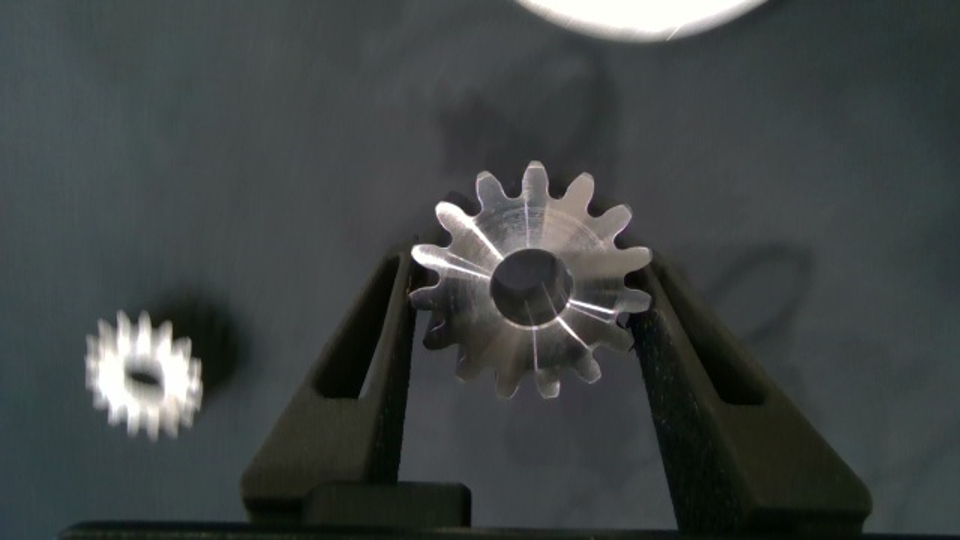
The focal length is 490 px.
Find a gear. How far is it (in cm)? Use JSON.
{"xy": [528, 297], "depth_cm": 11.6}
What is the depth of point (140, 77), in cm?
16.7
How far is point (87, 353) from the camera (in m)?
0.20
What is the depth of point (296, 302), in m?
0.19
